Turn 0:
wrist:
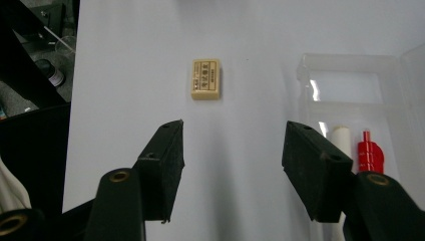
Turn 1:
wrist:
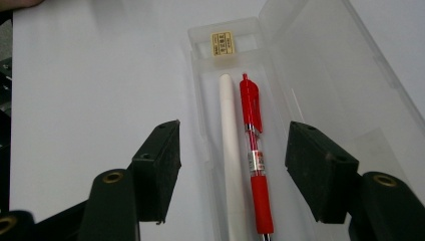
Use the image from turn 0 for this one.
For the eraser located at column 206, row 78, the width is 0.02 metres.
